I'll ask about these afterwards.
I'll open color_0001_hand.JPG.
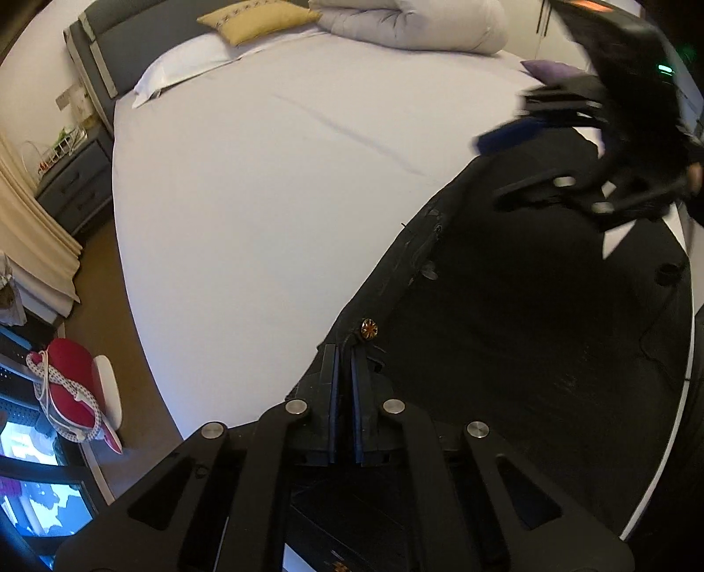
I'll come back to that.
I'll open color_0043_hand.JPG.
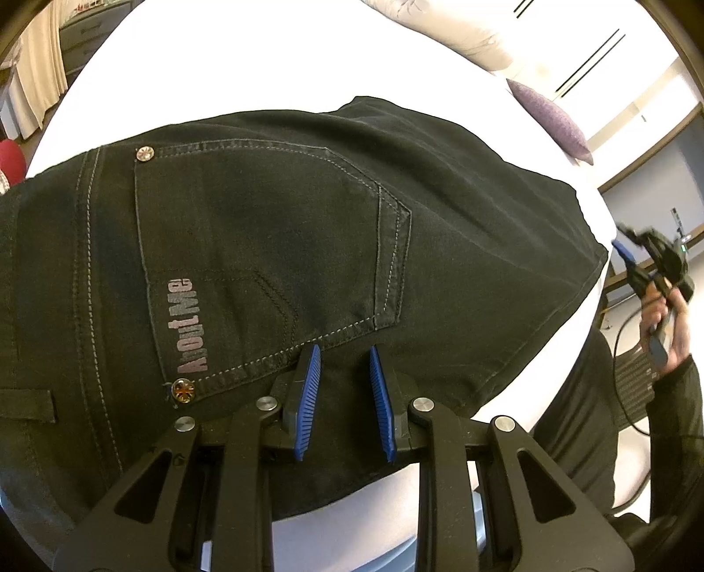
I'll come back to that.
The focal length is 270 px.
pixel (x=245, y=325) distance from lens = 10.9 centimeters
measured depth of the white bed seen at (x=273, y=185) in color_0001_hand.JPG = 34.6 centimeters
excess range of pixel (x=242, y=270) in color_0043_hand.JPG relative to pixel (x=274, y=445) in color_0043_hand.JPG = 5.2 centimeters
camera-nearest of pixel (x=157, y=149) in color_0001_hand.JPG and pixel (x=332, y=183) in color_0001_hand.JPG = pixel (x=332, y=183) in color_0001_hand.JPG
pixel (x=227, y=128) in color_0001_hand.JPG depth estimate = 44.0 centimeters
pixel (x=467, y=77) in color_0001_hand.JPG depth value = 58.3 centimeters
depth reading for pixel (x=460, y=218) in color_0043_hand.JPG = 20.1 centimeters
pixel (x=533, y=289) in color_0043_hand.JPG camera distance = 19.9 centimeters
